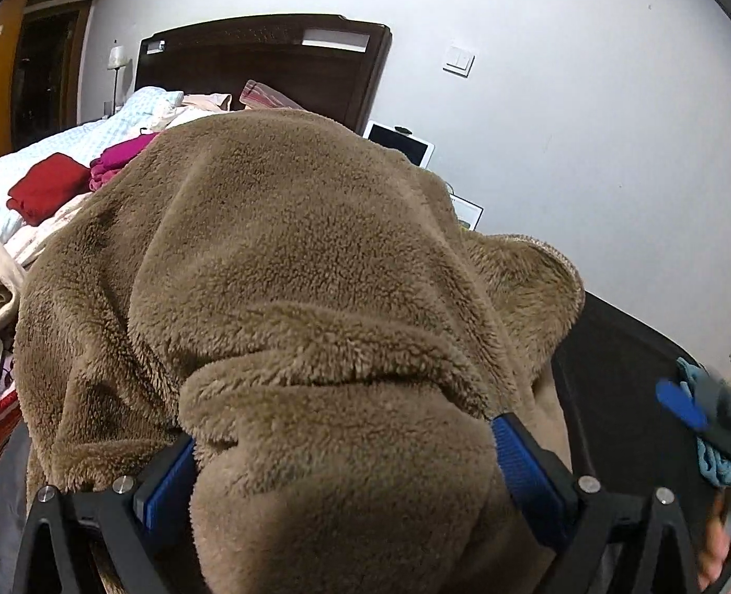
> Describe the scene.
A large piece of fuzzy brown fabric fills the middle of the view, with gripper jaws with blue pads close to it. Behind it are a bed with a dark headboard, folded fabrics and a small lamp. A pale wall with a light switch is on the right, above a dark surface.
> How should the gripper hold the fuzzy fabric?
Pinch a thick fold firmly between the jaws and lift slowly so that the hanging parts don't snag.
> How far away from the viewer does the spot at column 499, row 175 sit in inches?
36.8 in
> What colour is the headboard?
The headboard is dark brown.
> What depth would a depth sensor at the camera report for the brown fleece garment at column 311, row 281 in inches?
3.4 in
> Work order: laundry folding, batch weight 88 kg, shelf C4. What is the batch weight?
The batch weight is 88 kg.
